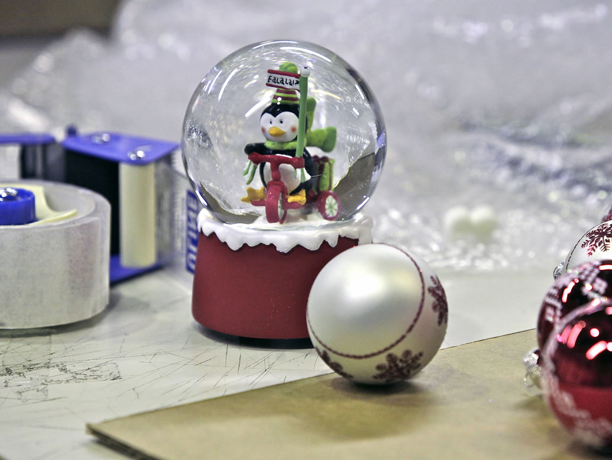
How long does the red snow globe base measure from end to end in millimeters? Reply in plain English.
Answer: 91 mm, roughly.
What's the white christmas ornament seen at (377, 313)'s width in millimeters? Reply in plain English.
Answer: The white christmas ornament seen at (377, 313): about 60 mm.
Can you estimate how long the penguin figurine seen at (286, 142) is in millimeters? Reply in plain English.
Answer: I'd guess 65 mm.
